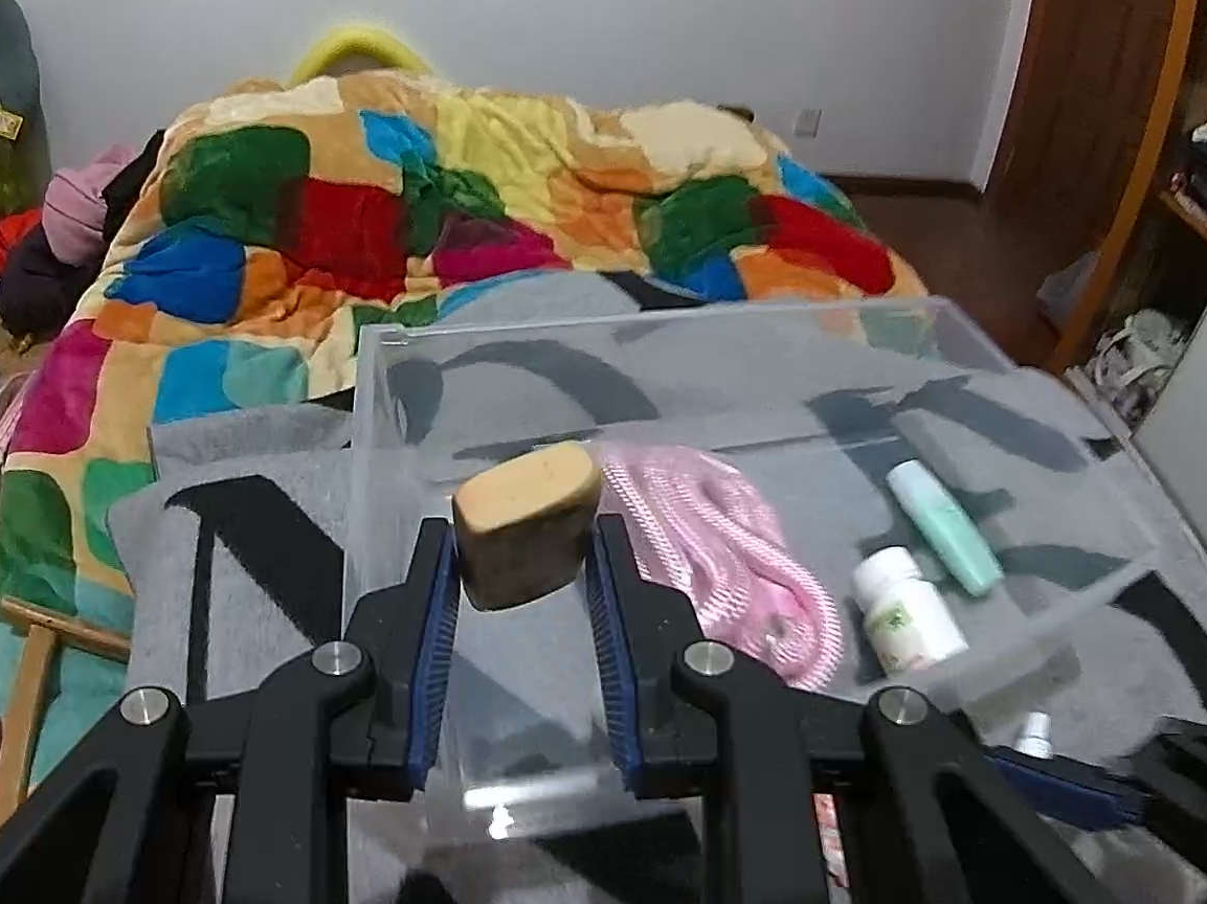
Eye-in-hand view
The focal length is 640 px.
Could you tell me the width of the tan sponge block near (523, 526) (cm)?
Just about 2.6 cm.
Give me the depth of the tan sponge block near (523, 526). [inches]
It's roughly 4.1 in from the lens.
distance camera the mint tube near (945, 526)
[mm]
I'd estimate 221 mm.
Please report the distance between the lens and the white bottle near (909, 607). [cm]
It's about 17.8 cm away.
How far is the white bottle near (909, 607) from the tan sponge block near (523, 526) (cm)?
Roughly 15.8 cm.
